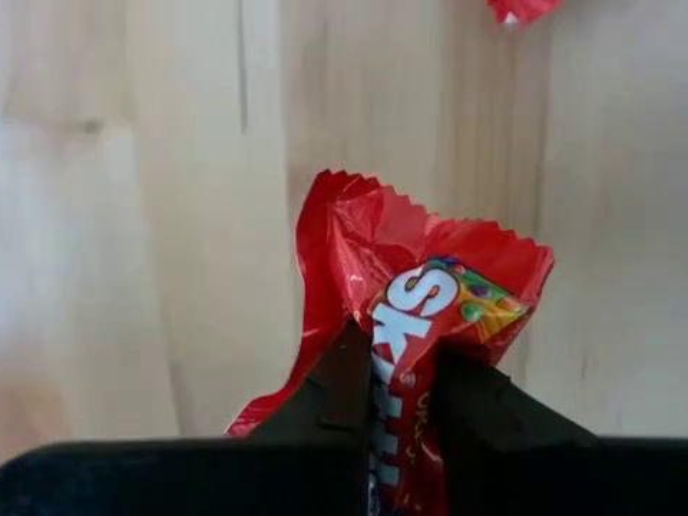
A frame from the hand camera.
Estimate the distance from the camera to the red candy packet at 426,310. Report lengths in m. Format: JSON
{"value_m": 0.084}
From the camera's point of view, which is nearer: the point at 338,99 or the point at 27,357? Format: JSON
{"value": "point at 338,99"}
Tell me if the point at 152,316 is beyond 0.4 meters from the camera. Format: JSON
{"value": false}
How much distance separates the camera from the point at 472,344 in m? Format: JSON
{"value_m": 0.081}
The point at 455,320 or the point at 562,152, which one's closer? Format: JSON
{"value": "point at 455,320"}
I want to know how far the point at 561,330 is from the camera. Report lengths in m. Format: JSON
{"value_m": 0.148}
